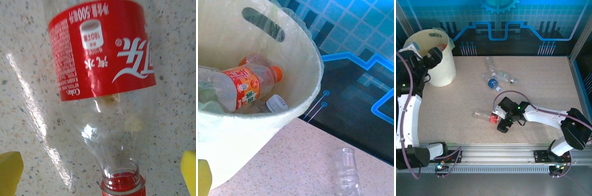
Is the cream-white bin at (219, 143) sitting left or right of the fingertips?
Left, as far as I can tell.
Along the approach direction, how far is the cream-white bin at (219, 143) past the fingertips?
Still 0.097m.
